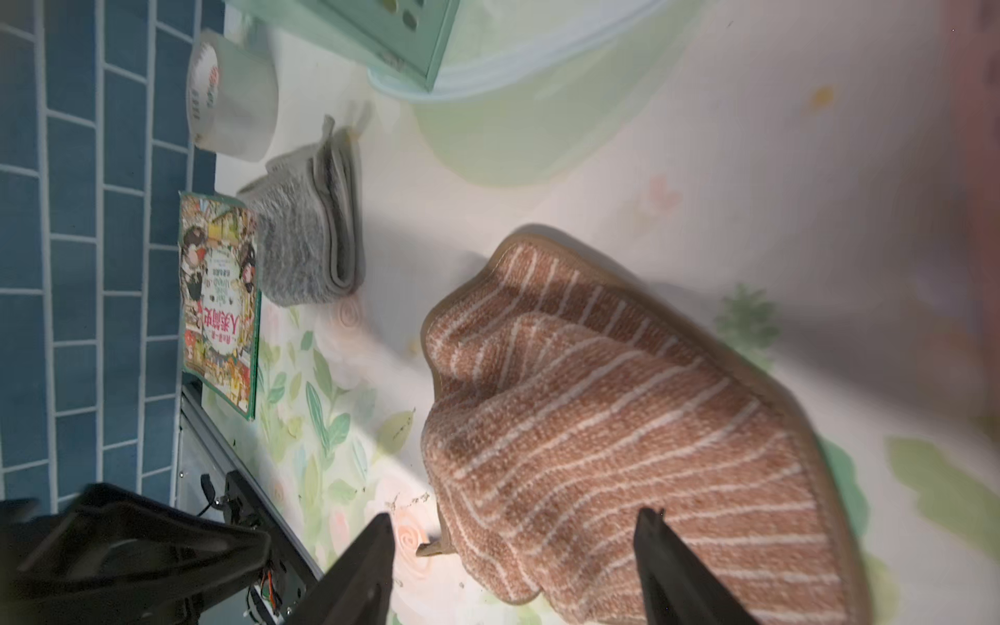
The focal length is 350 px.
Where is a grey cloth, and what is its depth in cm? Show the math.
Pixel: (300, 202)
Endpoints: (291, 151), (314, 302)
Span in pixels = sqrt((314 - 291)^2 + (302 - 151)^2) = 153 px
Real span: about 12.4 cm
Distance from the camera = focal length * real span / span in pixels = 350 * 12.4 / 153 = 28.4 cm
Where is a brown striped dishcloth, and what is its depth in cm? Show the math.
Pixel: (599, 413)
Endpoints: (425, 427), (811, 431)
Span in pixels = sqrt((811 - 425)^2 + (431 - 427)^2) = 386 px
Real span: about 15.6 cm
Distance from the camera = focal length * real span / span in pixels = 350 * 15.6 / 386 = 14.1 cm
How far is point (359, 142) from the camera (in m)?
0.28
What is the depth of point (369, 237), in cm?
27.7
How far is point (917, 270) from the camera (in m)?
0.12
